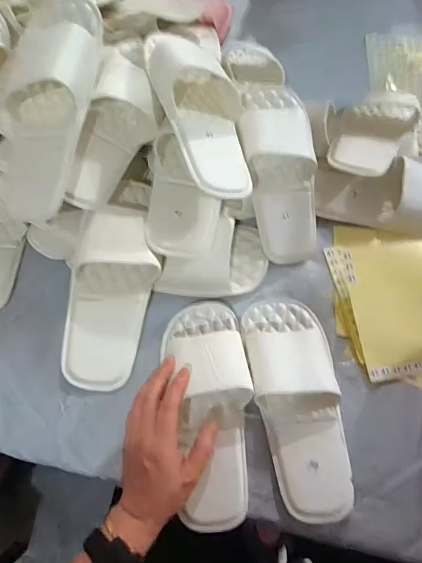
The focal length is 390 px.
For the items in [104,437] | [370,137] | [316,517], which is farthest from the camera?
[370,137]

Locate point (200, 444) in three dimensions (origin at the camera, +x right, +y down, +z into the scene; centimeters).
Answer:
(-1.2, 16.8, 42.0)

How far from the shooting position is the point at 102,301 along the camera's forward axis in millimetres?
490

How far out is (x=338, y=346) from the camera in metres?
0.50

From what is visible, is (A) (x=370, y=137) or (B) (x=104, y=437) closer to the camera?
(B) (x=104, y=437)

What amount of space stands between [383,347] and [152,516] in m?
0.33

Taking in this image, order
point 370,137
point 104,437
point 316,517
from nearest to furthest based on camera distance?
point 316,517 → point 104,437 → point 370,137

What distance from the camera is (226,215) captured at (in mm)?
524

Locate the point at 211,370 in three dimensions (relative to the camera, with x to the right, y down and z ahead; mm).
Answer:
(-1, 97, 442)

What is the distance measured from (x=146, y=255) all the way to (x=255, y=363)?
0.18 m

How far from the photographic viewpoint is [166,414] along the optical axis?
41.4 centimetres

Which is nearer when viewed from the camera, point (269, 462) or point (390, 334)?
point (269, 462)

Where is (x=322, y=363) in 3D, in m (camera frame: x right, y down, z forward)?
(0.125, 0.091, 0.461)

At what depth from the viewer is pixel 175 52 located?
437 mm

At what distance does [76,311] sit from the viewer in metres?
0.48

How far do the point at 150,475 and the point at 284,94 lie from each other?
487 millimetres

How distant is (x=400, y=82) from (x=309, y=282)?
1.358ft

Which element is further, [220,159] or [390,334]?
[390,334]

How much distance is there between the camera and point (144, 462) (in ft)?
1.31

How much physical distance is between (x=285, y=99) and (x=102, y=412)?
1.539ft

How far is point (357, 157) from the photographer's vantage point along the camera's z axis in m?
0.54

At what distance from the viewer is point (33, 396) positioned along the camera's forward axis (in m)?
0.48

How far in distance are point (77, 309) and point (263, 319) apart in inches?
9.13
